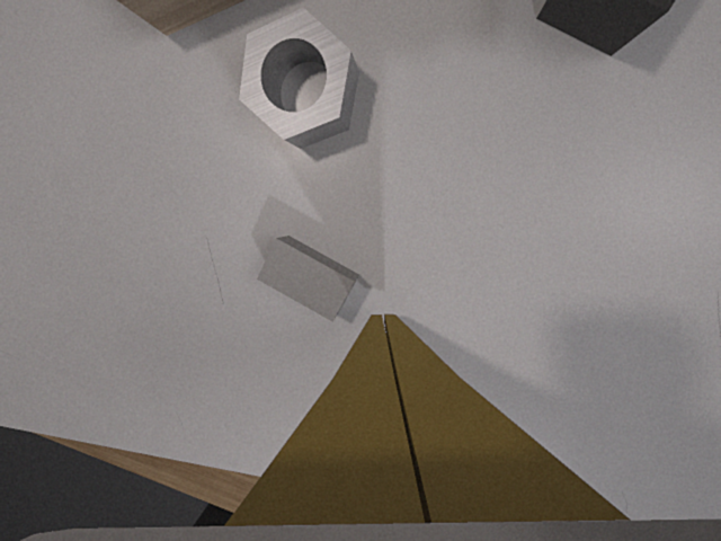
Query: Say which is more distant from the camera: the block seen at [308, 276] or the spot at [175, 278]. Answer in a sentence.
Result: Comparing the spot at [175, 278] and the block seen at [308, 276], the more distant object is the spot at [175, 278].
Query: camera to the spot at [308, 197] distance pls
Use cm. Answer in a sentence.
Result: The range from the camera to the spot at [308, 197] is 15.4 centimetres.
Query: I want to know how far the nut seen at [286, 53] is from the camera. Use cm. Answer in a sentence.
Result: Looking through the camera, the nut seen at [286, 53] is about 13.4 centimetres away.
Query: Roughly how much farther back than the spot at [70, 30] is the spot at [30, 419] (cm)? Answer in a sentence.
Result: The difference in camera distance, the spot at [30, 419] minus the spot at [70, 30], is 4.0 centimetres.
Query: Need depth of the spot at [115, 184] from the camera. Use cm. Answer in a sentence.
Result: The camera sees the spot at [115, 184] at a depth of 16.6 centimetres.
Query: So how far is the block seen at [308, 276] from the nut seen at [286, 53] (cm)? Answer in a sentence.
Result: The block seen at [308, 276] and the nut seen at [286, 53] sit about 8.6 centimetres from each other.
